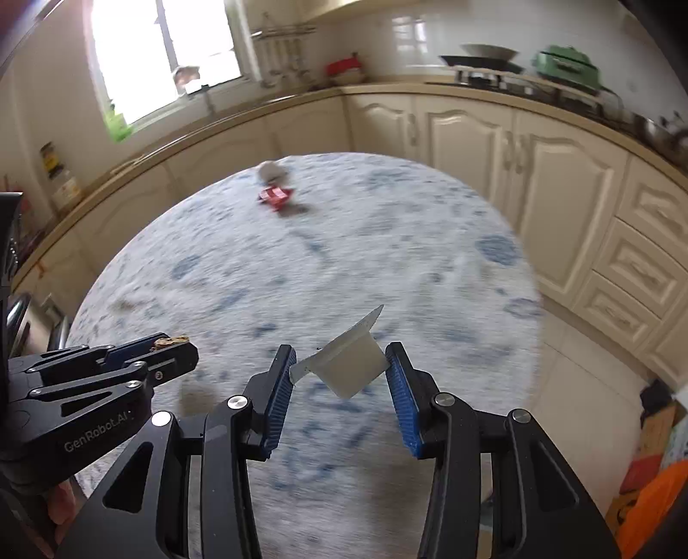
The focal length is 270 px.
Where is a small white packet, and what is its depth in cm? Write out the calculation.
Pixel: (351, 370)
Opposite edges: (333, 339), (365, 387)
Size in pixels = √((365 - 333)² + (387 - 339)²) = 58 px
True size ≈ 2.5 cm
Depth = focal length × true size / size in pixels = 270 × 2.5 / 58 = 11.6 cm
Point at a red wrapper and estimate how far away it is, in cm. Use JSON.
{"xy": [275, 196], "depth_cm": 29.9}
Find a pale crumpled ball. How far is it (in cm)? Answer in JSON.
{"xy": [272, 171], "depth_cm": 37.1}
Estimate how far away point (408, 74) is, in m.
1.202
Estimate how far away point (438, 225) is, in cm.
22.3
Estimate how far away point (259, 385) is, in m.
0.083
